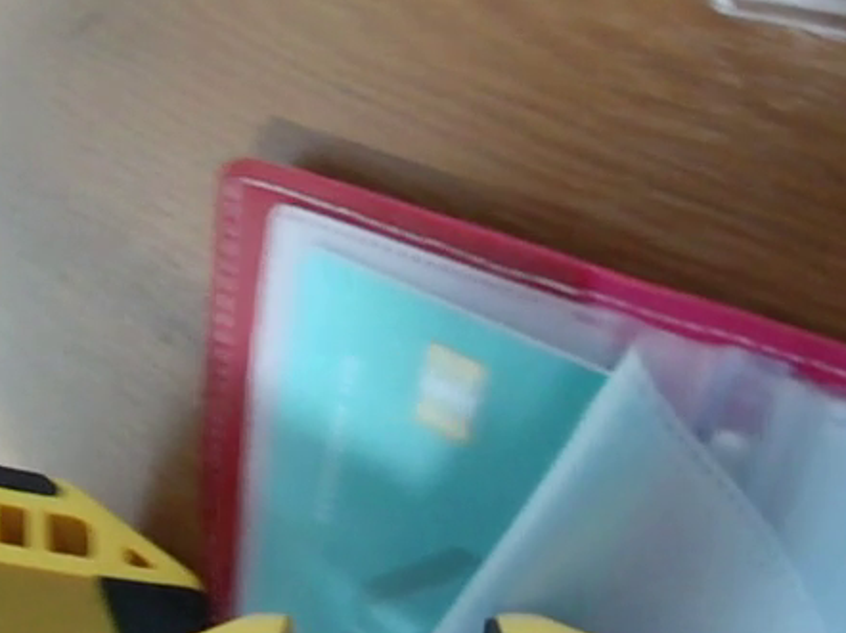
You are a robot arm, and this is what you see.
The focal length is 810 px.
(1) Which way, and how far, should the hand shift sideways to be centered on the wallet?
Solution: Right 0.004 m.
(2) What lateral and vertical jog brings the TCP onto the line toward the teal card?
Solution: Left 0.003 m; up 0.011 m.
(3) Approach-axis distance from fingertips to the teal card, please.
Solution: 0.027 m.
